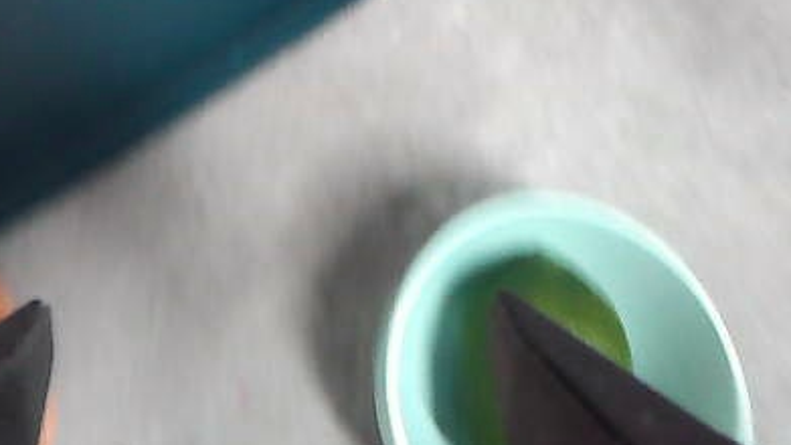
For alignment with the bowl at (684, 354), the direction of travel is right.
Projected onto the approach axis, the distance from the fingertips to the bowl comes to 15 centimeters.
